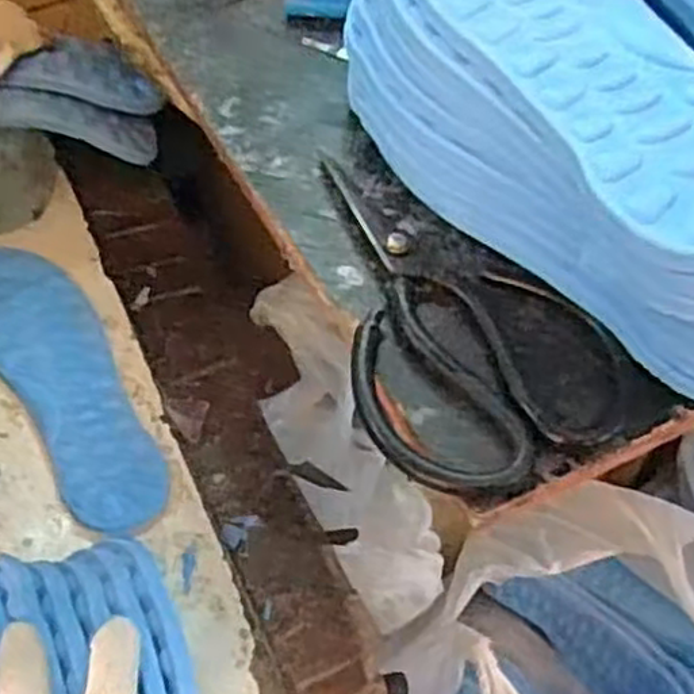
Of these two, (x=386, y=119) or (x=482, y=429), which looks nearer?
(x=482, y=429)

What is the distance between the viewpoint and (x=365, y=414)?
34.8 centimetres

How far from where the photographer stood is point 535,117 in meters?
0.324

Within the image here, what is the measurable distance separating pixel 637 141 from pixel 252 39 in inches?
10.11

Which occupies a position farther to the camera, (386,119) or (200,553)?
(200,553)

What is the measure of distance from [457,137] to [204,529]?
26.5 cm

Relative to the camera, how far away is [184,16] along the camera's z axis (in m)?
0.510

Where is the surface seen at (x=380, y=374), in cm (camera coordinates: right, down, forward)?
(1.3, 1.1, 36.6)

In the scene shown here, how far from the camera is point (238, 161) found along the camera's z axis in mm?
442

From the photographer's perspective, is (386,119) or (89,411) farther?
(89,411)

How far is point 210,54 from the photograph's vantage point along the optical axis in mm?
489

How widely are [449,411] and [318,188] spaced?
13.4 cm

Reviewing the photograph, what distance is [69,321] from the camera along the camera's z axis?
60.0cm

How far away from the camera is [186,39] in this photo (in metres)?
0.497

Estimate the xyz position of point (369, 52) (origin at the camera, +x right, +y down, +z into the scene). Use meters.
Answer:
(0.010, -0.129, 0.415)

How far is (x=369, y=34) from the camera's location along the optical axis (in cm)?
41.4

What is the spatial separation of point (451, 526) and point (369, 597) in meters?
0.165

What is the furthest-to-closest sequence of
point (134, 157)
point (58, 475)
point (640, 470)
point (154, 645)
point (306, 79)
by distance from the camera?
1. point (640, 470)
2. point (134, 157)
3. point (58, 475)
4. point (306, 79)
5. point (154, 645)

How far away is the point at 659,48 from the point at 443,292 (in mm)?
118

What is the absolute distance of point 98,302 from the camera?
62.0 cm

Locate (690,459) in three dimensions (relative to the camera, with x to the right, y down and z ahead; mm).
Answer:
(335, 111, 902)

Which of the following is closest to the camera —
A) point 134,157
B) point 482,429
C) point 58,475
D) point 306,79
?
point 482,429

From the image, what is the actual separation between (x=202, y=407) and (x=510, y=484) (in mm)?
296
